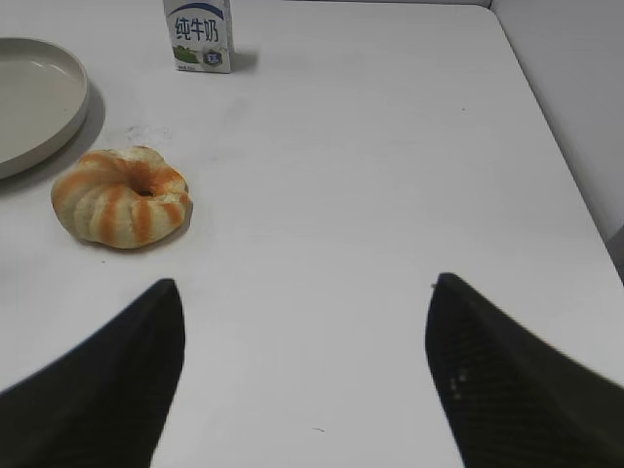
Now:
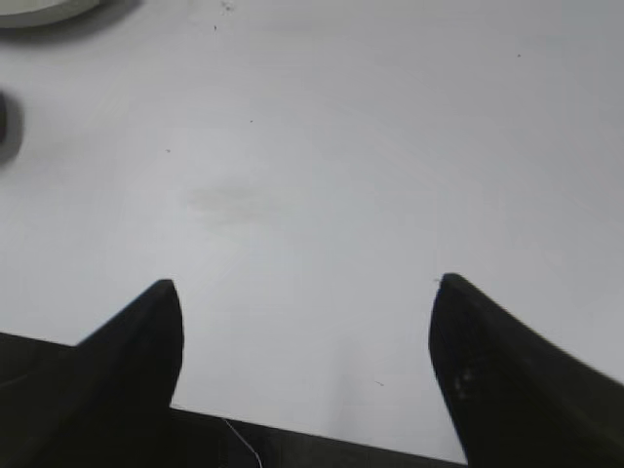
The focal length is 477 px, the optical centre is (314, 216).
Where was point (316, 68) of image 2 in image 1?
[245, 195]
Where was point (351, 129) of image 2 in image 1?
[278, 235]
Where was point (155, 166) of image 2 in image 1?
[108, 286]
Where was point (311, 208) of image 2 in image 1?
[250, 301]
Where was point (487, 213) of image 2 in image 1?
[398, 285]
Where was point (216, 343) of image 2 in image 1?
[169, 436]
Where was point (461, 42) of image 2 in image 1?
[356, 166]
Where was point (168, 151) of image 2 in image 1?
[120, 272]
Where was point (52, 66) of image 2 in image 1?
[17, 219]
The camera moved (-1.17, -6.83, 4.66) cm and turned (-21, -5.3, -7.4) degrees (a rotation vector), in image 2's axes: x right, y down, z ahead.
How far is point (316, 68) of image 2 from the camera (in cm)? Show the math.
Match in image 1: (245, 195)
Lens distortion: small
Without the rotation = (245, 195) rotated by (21, 5.3, 7.4) degrees = (301, 3)
Parallax in y = 3 - 68 = -65 px
Pixels from centre = 3 - 216 = -213 px
Depth = (focal length × move down - pixels from centre × move ahead) / parallax = (477 × (-6.83) - (-213) × 4.66) / (-65) = (-3257.91 - (-992.58)) / (-65) = -2265.33 / (-65) = 34.9 cm
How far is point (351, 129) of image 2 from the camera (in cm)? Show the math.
Match in image 1: (278, 235)
Lens distortion: small
Without the rotation = (278, 235) rotated by (21, 5.3, 7.4) degrees = (331, 53)
Parallax in y = 53 - 129 = -76 px
Pixels from centre = 53 - 216 = -163 px
Depth = (focal length × move down - pixels from centre × move ahead) / parallax = (477 × (-6.83) - (-163) × 4.66) / (-76) = (-3257.91 - (-759.58)) / (-76) = -2498.33 / (-76) = 32.9 cm
